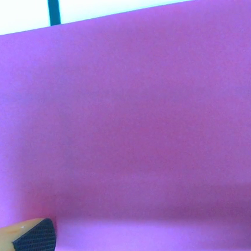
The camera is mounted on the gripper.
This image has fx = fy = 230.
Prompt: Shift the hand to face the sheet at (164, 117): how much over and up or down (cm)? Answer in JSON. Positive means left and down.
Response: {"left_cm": 0.0, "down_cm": -4.2}

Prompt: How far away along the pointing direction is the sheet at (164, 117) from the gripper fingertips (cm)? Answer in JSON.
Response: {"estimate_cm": 1.4}

